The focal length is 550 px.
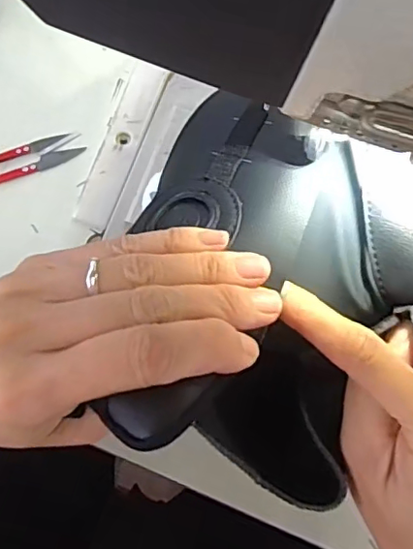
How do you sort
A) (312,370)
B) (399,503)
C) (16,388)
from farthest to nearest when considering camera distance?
1. (312,370)
2. (399,503)
3. (16,388)

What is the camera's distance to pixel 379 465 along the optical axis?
0.240 meters

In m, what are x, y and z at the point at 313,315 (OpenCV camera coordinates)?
(0.042, 0.014, 0.230)

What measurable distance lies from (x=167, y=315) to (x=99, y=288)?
0.028 m

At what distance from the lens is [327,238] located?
0.251m

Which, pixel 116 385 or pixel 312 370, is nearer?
pixel 116 385

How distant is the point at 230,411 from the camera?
10.08 inches

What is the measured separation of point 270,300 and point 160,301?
4.8 cm

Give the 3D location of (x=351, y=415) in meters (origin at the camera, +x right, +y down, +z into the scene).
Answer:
(0.059, 0.055, 0.248)

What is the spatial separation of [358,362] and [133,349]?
8.7 cm

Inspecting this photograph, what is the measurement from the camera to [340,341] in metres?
0.224

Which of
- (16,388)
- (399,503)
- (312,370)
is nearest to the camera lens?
(16,388)

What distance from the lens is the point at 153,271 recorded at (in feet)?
0.696

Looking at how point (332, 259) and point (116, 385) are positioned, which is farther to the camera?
point (332, 259)

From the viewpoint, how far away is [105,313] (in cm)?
19.6

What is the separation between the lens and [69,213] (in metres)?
0.430

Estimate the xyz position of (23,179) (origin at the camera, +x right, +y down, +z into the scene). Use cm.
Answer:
(-14.7, -7.7, 43.0)

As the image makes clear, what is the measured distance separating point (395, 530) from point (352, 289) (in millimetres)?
91

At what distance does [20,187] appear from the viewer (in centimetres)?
43.0

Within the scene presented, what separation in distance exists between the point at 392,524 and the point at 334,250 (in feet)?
0.347

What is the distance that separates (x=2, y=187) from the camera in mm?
429

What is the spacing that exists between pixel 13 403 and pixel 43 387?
1.1 cm
